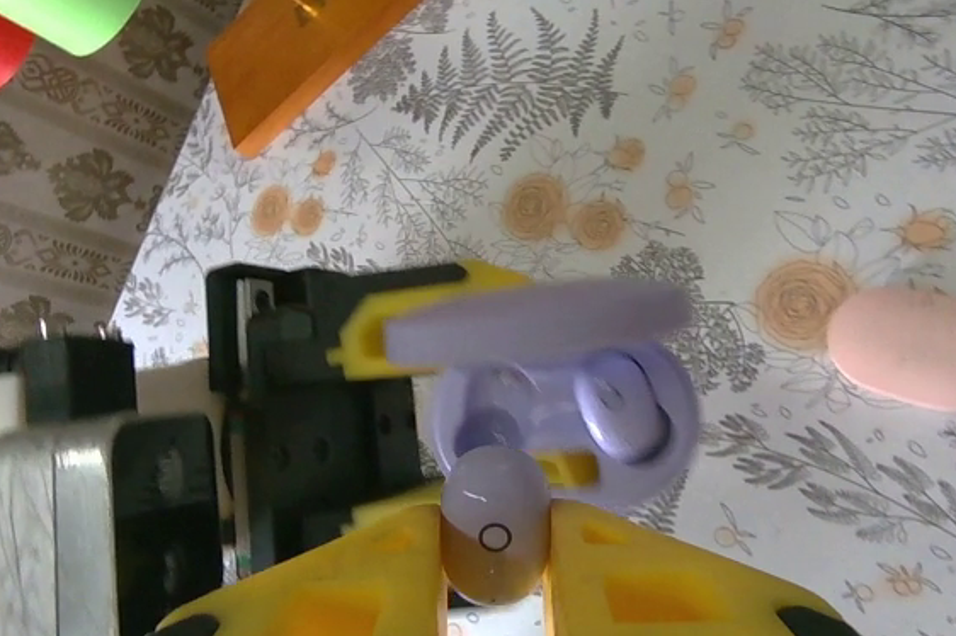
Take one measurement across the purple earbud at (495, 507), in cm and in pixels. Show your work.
True size ~ 2.1 cm
Endpoints: (495, 446), (495, 604)
Size in pixels = 604 - 446 = 158 px
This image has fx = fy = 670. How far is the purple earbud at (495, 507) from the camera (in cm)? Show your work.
Depth = focal length * true size / size in pixels = 670 * 2.1 / 158 = 8.9 cm
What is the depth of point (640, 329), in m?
0.109
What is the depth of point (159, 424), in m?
0.120
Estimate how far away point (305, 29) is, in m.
0.487
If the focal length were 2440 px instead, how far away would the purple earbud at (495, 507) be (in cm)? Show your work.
Depth = focal length * true size / size in pixels = 2440 * 2.1 / 158 = 32.4 cm
